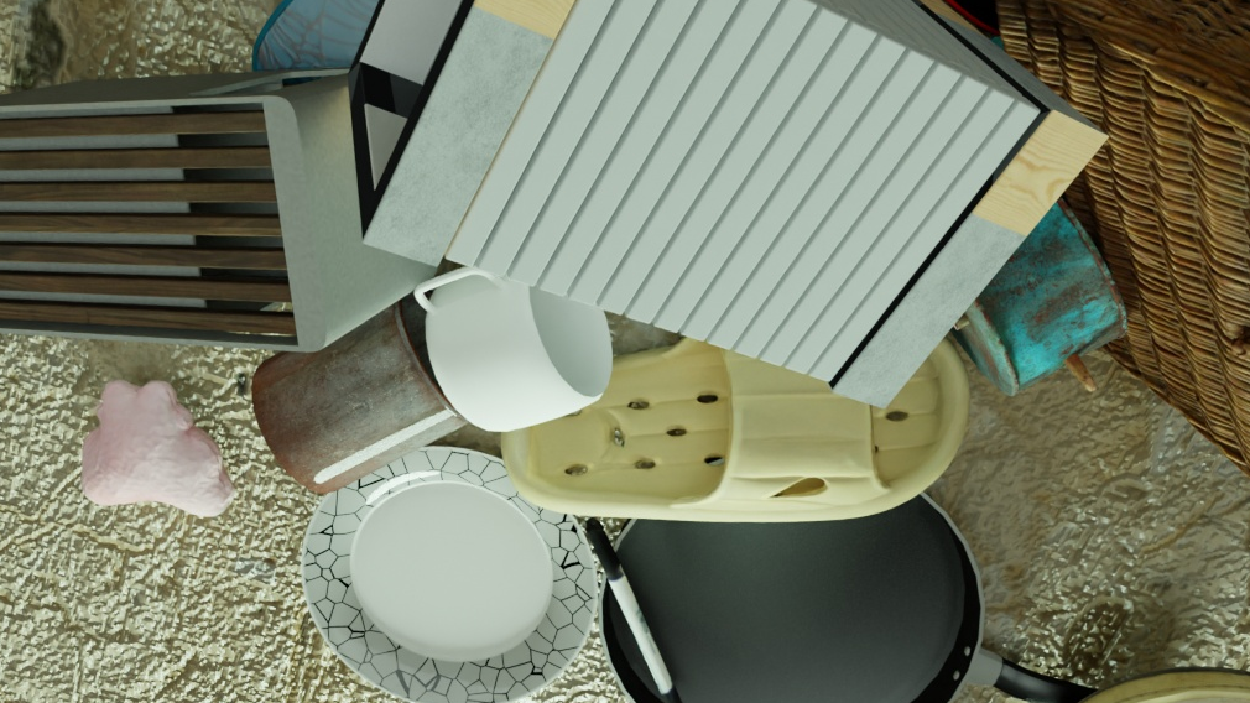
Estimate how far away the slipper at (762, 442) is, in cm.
61.7
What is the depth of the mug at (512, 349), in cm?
60.5
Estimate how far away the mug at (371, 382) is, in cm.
65.3
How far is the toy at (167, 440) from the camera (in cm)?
70.1
